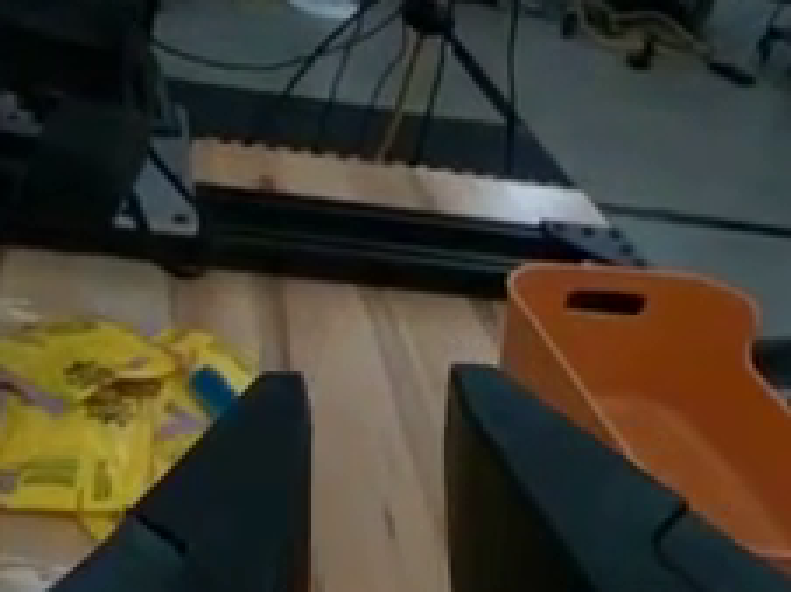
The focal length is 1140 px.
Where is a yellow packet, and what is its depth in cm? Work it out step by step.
Pixel: (78, 355)
Edges: (0, 379), (142, 340)
Span in the image = √((142 − 0)² + (379 − 340)²) = 147 px
Real span ≈ 7.3 cm
Distance = focal length × real span ÷ span in the image = 1140 × 7.3 ÷ 147 = 56.6 cm
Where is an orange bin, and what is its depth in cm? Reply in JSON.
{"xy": [624, 338], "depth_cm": 60.0}
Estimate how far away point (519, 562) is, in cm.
7.8
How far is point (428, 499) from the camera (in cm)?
52.0
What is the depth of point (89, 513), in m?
0.46
